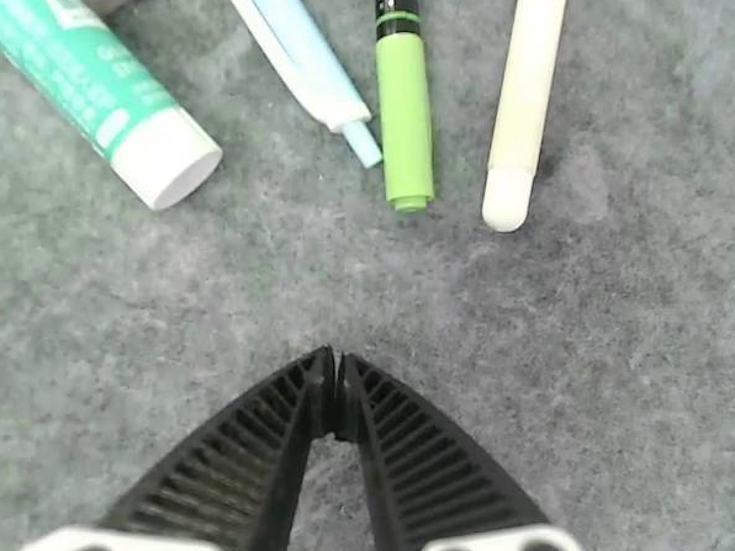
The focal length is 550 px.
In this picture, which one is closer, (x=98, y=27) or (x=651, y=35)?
(x=98, y=27)

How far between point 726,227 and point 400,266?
0.313ft

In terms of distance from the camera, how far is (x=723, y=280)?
0.155 metres

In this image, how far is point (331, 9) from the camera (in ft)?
0.464

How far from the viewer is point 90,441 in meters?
0.125

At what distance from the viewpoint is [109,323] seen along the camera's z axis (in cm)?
12.8

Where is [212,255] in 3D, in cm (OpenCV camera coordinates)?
(-3.7, -0.5, 13.2)

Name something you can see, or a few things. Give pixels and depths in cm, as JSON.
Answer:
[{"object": "cream pen", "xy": [525, 95], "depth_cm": 14.1}, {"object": "glue stick", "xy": [95, 90], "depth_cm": 11.4}, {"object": "green pen", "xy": [402, 107], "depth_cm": 13.1}]

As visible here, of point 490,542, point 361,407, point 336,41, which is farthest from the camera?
point 336,41

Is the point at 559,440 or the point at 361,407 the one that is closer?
the point at 361,407

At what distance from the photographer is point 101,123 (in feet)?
0.377

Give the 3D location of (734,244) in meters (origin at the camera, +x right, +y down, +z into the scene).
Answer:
(0.104, -0.009, 0.156)

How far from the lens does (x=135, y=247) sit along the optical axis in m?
0.130

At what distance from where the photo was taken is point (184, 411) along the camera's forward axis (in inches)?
5.08

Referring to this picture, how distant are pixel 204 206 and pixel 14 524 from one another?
81 mm

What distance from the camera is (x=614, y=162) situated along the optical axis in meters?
0.152

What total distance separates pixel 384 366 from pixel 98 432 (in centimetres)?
6.7
